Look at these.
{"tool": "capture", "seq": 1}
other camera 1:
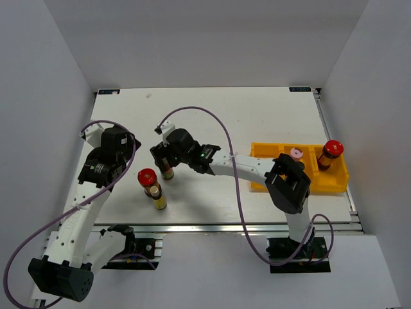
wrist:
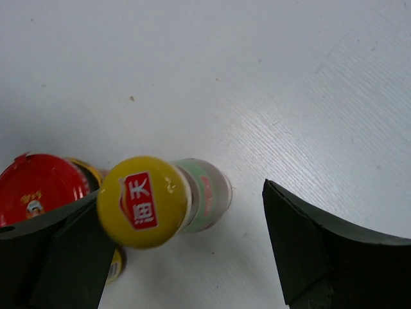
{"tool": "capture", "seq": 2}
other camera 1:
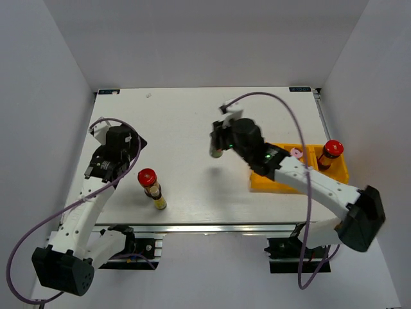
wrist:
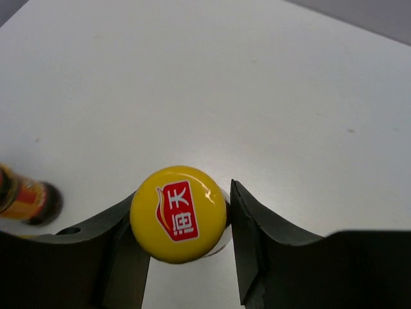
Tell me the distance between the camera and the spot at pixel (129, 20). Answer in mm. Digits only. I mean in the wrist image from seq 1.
306

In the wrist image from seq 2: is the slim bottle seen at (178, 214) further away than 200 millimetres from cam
no

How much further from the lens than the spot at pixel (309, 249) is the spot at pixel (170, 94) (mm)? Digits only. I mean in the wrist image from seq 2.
406

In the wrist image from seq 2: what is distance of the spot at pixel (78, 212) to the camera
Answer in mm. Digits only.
386

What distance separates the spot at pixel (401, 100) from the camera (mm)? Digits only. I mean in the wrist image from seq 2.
425

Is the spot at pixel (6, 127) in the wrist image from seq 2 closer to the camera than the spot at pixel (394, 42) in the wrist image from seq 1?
no

